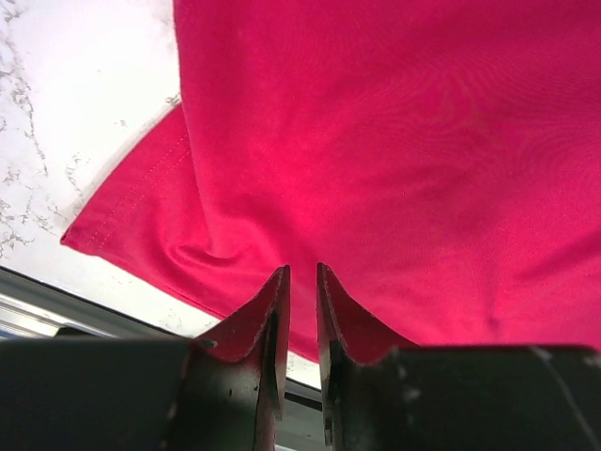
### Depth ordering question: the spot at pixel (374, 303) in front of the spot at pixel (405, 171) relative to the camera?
no

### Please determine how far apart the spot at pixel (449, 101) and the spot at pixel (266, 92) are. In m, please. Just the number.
0.082

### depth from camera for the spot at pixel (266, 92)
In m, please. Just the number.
0.163

